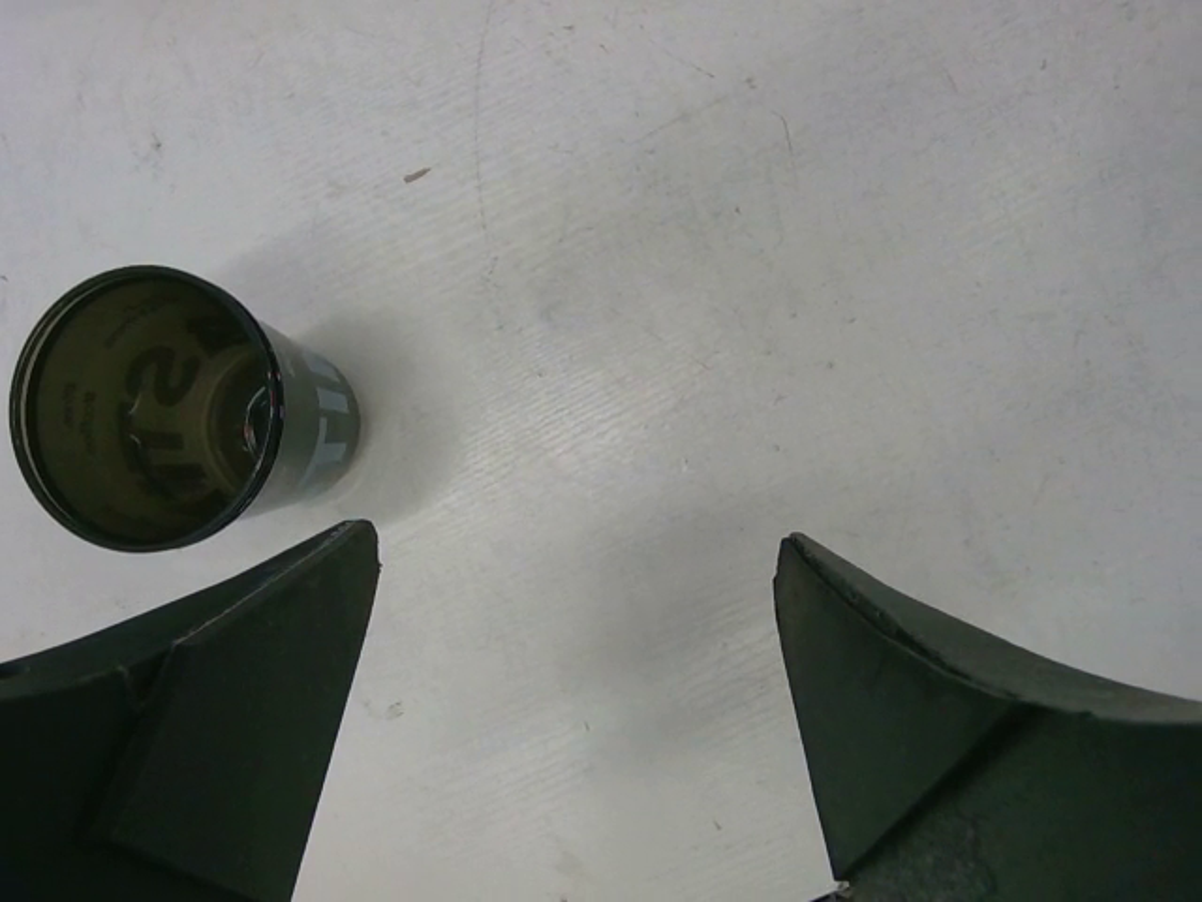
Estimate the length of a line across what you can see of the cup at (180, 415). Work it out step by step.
True span ≈ 8.6 cm
Edges: (122, 270), (225, 526)
Span in pixels = √((225 − 122)² + (526 − 270)²) = 276 px
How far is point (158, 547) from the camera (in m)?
0.22
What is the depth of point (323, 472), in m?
0.28
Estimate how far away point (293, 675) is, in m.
0.11
